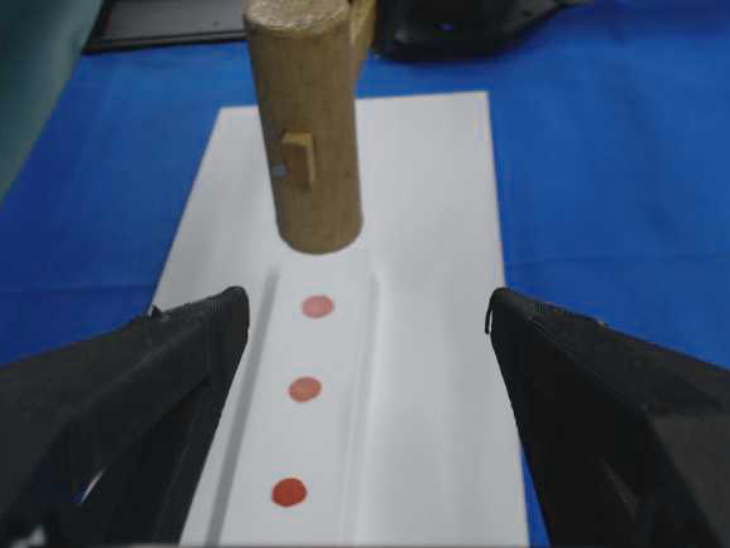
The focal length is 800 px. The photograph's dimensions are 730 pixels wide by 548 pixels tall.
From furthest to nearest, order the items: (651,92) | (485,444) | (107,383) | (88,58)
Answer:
1. (88,58)
2. (651,92)
3. (485,444)
4. (107,383)

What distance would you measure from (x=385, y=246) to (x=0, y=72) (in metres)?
0.346

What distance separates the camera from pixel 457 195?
1.785 feet

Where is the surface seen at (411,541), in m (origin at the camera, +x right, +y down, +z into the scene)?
(0.021, 0.122, 0.366)

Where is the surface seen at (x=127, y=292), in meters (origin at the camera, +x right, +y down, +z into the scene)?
(-0.153, 0.012, 0.513)

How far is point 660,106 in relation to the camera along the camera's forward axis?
59.4 centimetres

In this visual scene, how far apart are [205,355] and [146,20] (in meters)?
0.744

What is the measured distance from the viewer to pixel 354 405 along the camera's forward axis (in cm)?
40.5

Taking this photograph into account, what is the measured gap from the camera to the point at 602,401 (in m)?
0.103

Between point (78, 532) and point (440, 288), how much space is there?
0.396 m

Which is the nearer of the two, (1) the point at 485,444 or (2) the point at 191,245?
(1) the point at 485,444

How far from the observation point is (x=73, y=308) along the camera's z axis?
507mm

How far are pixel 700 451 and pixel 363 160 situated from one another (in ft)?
1.667

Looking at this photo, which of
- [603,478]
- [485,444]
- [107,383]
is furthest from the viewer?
[485,444]

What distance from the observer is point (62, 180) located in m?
0.613

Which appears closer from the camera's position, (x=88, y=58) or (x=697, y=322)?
(x=697, y=322)

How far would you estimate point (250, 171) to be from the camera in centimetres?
59.4

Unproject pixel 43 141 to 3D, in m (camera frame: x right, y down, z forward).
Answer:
(-0.265, -0.109, 0.657)

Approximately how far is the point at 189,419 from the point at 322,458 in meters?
0.253

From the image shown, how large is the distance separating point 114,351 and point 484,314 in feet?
1.185

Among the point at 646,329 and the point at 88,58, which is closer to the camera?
the point at 646,329

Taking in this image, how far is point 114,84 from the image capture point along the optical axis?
2.341ft

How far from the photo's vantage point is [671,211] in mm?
510
